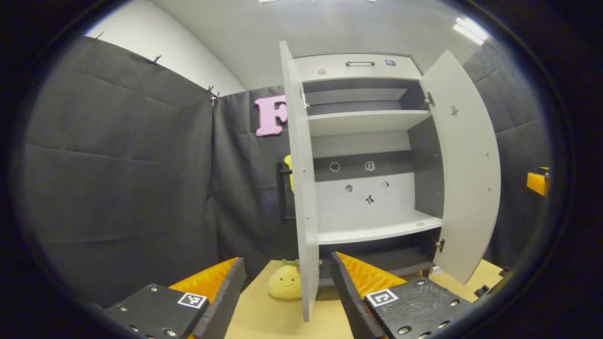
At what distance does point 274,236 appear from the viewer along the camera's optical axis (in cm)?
96.0

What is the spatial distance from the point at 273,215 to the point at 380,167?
0.649m

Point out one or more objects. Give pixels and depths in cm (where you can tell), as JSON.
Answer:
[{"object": "wooden floor", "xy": [274, 322]}, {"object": "shoe cabinet", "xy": [369, 150], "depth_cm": 73.6}, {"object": "yellow plush toy", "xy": [285, 281], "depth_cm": 37.2}]

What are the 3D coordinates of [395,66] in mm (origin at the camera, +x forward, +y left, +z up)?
(484, -360, 429)

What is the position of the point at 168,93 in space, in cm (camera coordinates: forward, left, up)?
(87.1, 91.9, 61.7)

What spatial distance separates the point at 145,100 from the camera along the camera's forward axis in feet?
2.268

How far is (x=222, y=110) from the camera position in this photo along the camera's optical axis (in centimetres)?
102.2

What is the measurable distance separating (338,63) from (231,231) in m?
1.128

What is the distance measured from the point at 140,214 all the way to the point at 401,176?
1.318 meters

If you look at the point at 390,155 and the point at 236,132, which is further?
the point at 236,132

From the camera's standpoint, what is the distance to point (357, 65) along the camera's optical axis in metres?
0.526

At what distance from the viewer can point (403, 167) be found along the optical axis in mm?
717

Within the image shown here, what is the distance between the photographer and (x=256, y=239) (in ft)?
3.153

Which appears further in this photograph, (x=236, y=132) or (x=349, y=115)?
(x=236, y=132)

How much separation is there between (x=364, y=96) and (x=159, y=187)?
1.218m

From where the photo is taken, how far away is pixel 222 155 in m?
0.968

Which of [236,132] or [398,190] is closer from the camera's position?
[398,190]

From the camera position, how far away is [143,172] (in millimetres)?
686
